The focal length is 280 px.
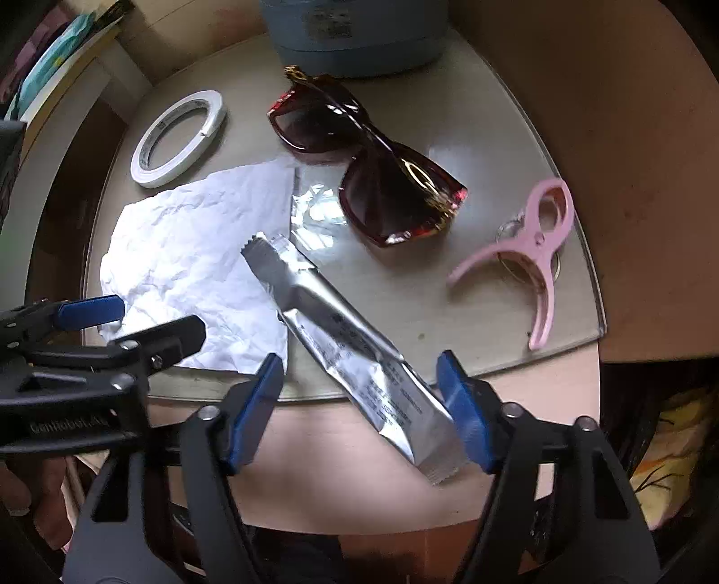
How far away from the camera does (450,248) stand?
135 millimetres

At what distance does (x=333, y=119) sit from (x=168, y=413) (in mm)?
210

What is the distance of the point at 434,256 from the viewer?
0.135 m

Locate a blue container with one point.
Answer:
(354, 32)

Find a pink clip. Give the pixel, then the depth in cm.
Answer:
(534, 251), 11.5 cm

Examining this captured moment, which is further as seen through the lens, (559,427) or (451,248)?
(451,248)

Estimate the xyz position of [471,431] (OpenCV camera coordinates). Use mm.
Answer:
(36, 45, 75)

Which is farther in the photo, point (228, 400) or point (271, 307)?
point (271, 307)

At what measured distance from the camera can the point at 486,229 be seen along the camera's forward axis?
0.442 feet

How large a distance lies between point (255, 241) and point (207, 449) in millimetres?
110

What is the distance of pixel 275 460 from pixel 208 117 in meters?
0.242

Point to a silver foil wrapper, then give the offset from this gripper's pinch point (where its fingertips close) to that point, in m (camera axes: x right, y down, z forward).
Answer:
(346,341), offset (-0.007, -0.014, -0.010)

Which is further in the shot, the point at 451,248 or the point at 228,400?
the point at 451,248

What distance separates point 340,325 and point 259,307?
0.046 m

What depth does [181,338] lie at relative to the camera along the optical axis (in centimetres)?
10.1

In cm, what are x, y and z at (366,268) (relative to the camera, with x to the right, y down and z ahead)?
(0.3, -1.0, 13.7)

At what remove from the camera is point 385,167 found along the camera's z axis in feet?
0.363

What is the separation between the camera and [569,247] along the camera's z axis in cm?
12.7

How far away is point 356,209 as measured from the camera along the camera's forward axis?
0.428ft

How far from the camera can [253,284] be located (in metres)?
0.138
